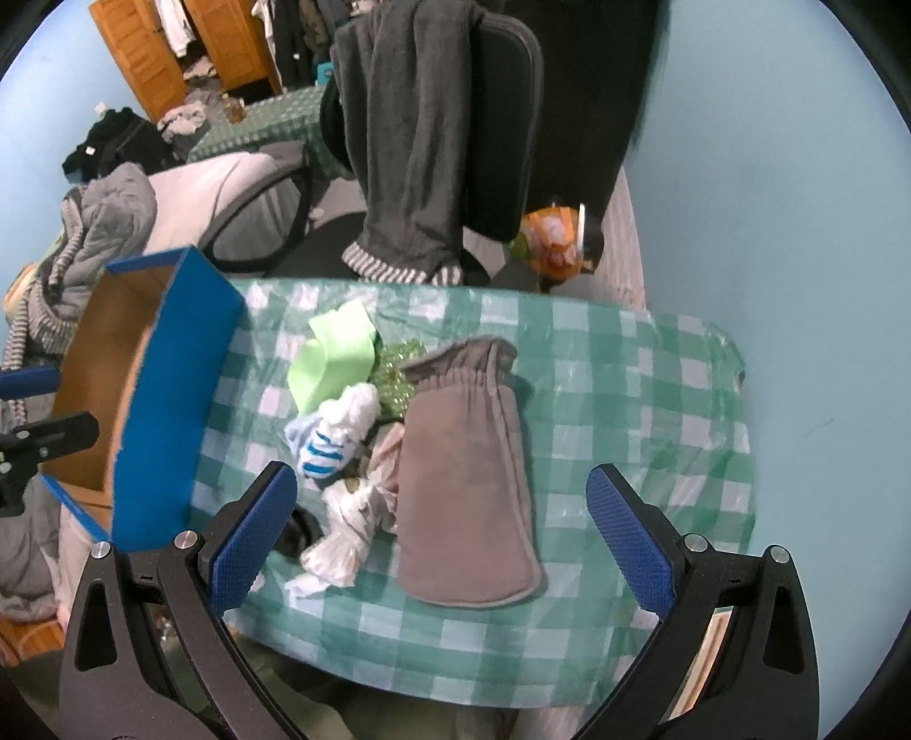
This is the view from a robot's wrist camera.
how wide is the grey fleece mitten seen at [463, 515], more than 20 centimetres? No
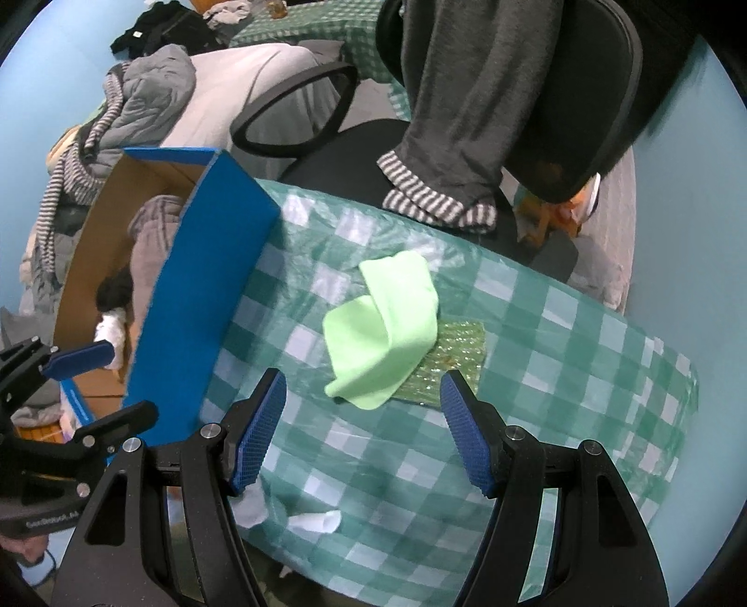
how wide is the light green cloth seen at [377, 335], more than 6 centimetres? Yes
